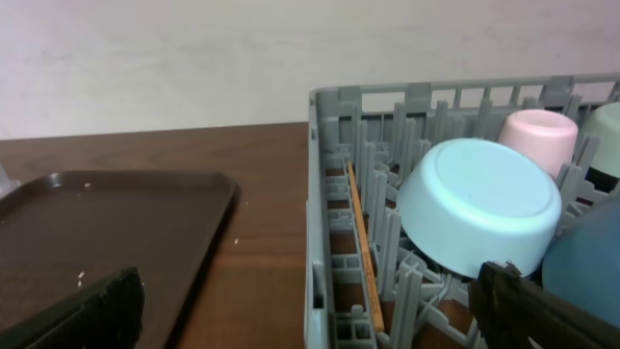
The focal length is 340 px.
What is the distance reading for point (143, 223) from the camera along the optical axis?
15.16 inches

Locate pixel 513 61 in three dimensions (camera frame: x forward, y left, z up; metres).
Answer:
(0.574, -0.345, 0.191)

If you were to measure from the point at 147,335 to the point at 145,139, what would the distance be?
1.357ft

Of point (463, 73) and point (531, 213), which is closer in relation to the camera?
point (531, 213)

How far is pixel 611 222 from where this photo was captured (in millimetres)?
209

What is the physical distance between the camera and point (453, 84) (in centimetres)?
45.2

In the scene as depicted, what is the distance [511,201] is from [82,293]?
0.818ft

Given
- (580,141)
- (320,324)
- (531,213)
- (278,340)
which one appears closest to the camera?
(320,324)

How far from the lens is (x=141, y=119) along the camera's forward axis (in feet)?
1.995

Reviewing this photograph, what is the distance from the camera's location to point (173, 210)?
404mm

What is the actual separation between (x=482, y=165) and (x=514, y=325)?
0.696 feet

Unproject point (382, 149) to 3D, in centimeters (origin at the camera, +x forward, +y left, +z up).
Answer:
(48.0, -10.2, 3.6)

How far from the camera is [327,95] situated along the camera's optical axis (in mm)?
460

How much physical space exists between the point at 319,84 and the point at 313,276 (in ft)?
1.481

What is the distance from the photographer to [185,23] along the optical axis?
52.8cm

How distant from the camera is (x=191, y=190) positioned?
0.441 meters

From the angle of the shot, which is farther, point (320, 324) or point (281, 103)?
point (281, 103)

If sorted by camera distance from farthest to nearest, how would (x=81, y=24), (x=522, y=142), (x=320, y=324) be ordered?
1. (x=81, y=24)
2. (x=522, y=142)
3. (x=320, y=324)

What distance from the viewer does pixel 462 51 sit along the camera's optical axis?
22.17 inches

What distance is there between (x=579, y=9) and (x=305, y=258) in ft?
1.923

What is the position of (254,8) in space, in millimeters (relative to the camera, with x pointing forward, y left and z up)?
(520, 87, 259)

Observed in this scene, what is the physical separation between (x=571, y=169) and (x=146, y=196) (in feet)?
1.522

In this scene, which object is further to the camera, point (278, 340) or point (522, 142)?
point (522, 142)
